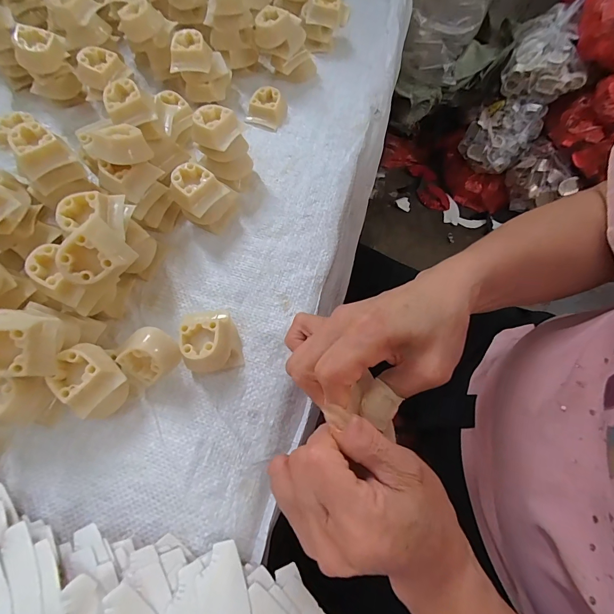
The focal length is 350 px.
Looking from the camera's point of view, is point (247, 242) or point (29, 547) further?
point (247, 242)

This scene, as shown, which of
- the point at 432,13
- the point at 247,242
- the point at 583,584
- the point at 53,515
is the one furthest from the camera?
the point at 432,13

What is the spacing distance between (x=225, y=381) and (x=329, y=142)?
0.865 feet

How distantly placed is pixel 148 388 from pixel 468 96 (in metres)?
1.290

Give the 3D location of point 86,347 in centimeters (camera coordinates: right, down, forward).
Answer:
(-15.5, 2.8, 24.7)

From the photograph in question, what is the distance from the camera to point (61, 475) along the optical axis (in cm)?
25.3

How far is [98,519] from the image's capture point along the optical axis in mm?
240

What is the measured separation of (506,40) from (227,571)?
136.9 centimetres

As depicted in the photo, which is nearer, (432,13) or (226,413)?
(226,413)

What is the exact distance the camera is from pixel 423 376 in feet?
0.626

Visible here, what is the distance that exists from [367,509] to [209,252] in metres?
0.248

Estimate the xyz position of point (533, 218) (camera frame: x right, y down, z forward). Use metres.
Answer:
(0.179, -0.070, 0.276)

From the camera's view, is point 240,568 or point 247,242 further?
point 247,242

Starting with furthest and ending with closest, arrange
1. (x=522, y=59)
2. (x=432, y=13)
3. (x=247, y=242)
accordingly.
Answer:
(x=522, y=59) > (x=432, y=13) > (x=247, y=242)

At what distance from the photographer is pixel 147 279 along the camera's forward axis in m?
0.312

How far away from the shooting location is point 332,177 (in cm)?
34.8

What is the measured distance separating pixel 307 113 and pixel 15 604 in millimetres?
454

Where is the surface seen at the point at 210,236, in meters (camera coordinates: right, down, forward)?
(-0.090, -0.066, 0.328)

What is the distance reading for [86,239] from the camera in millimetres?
231

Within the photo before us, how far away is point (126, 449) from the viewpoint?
0.842 feet

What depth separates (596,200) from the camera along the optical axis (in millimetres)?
269

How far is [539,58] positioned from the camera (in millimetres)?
960

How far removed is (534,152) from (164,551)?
1.305 metres
